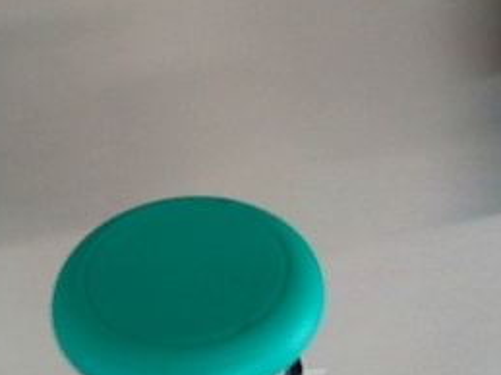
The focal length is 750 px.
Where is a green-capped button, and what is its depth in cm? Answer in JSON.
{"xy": [188, 300], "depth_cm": 10.9}
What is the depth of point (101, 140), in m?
0.249
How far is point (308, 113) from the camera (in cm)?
25.8
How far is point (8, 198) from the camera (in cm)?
25.8
